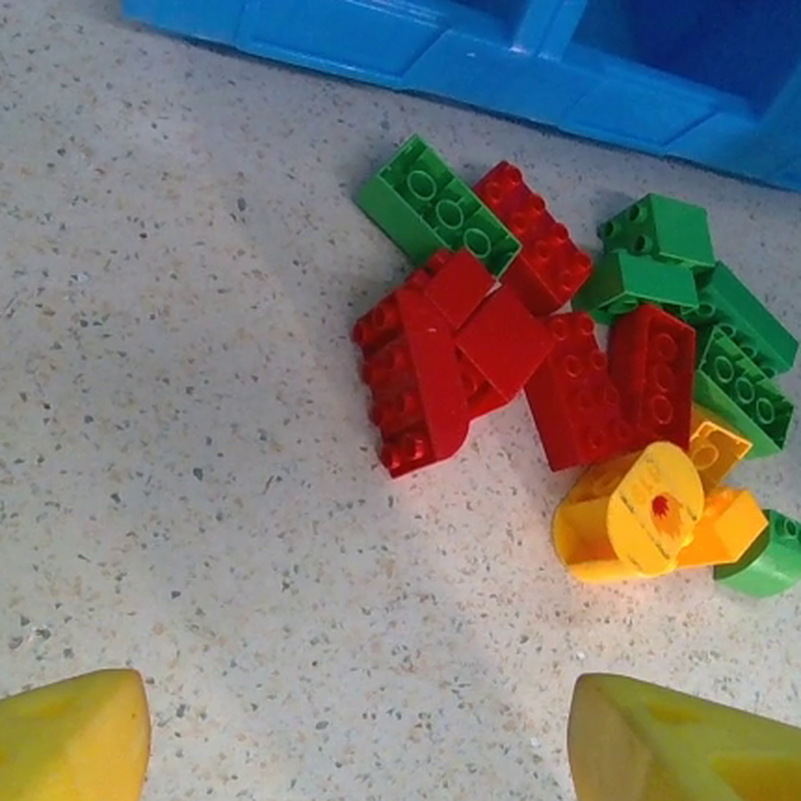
In the camera's view, should the gripper head right or left to get from the green brick at column 415, row 199 to the yellow-orange lego at column 627, row 521?
right

If I put my fingers on the left side of the green brick at column 415, row 199, from the camera's view, are they between the green brick at column 415, row 199 and the yellow-orange lego at column 627, row 521?
no

